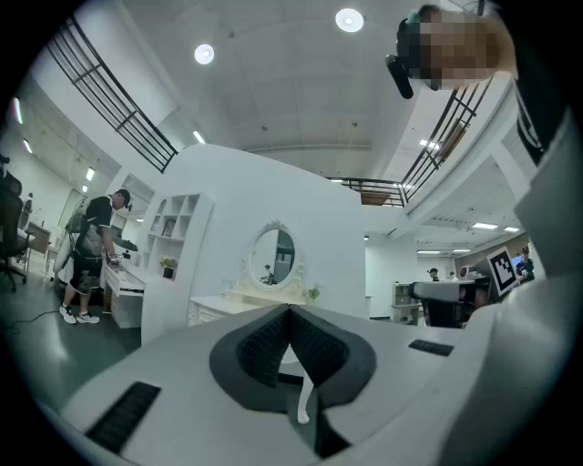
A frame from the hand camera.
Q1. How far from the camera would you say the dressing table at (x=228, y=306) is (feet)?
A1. 3.1

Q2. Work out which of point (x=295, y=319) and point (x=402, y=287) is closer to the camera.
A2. point (x=295, y=319)

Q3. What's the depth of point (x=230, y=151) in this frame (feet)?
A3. 7.2

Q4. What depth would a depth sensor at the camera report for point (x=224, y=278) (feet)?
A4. 4.3

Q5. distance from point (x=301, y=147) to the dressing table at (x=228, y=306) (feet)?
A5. 18.2

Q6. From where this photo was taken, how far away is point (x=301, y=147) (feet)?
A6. 15.8

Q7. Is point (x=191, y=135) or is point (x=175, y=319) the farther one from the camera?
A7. point (x=191, y=135)

